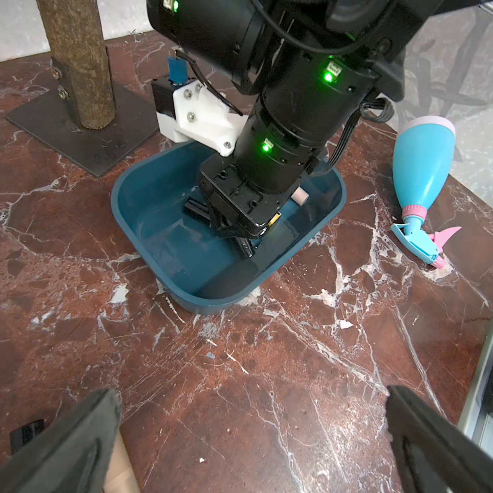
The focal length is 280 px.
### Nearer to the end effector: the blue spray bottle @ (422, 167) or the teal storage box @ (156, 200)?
teal storage box

